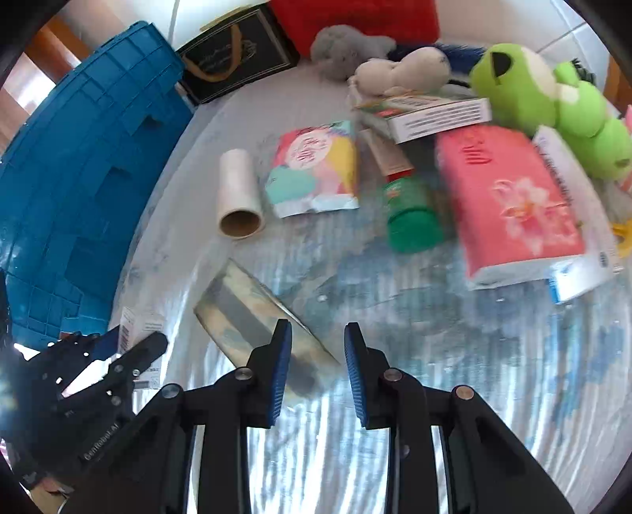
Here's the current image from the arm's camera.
[request] Find the depth of the spot at pixel 460,245.
A: 15.9 centimetres B: 39.2 centimetres C: 24.9 centimetres
[reply] A: 15.9 centimetres
[request] Give the depth of the spot at pixel 317,316 relative to the camera.
A: 27.1 centimetres B: 12.0 centimetres C: 8.0 centimetres D: 18.0 centimetres
[reply] D: 18.0 centimetres
[request] the depth at the spot at pixel 212,235?
A: 25.5 centimetres B: 16.8 centimetres
[reply] A: 25.5 centimetres
[request] Estimate how far from the lens the spot at pixel 506,181 is.
A: 20.7 centimetres B: 10.5 centimetres
[reply] B: 10.5 centimetres
[request] How far is the spot at pixel 506,181 to the spot at pixel 460,245?
A: 11.3 centimetres B: 6.5 centimetres
[reply] B: 6.5 centimetres
[request] Could you figure out which of the spot at pixel 344,74 and the spot at pixel 321,267 is farther away?
A: the spot at pixel 321,267 B: the spot at pixel 344,74
[reply] B: the spot at pixel 344,74
[request] What's the depth to the spot at pixel 307,453?
A: 3.5 centimetres B: 7.1 centimetres C: 1.7 centimetres D: 14.2 centimetres
[reply] D: 14.2 centimetres
